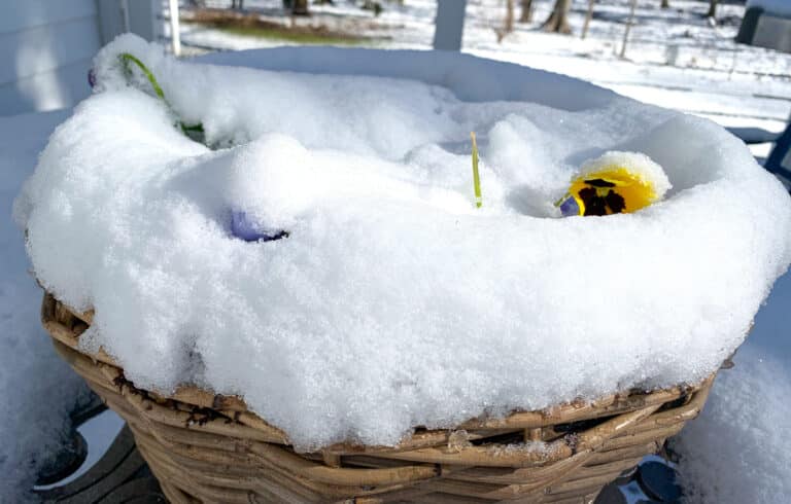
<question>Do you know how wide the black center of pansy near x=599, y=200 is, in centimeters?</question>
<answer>Around 2.8 centimeters across.</answer>
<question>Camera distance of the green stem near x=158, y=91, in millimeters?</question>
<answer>Around 587 millimeters.</answer>
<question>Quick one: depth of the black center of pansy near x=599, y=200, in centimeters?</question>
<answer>Roughly 48.9 centimeters from the viewpoint.</answer>
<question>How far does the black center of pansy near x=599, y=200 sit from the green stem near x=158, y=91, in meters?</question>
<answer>Around 0.311 meters.</answer>
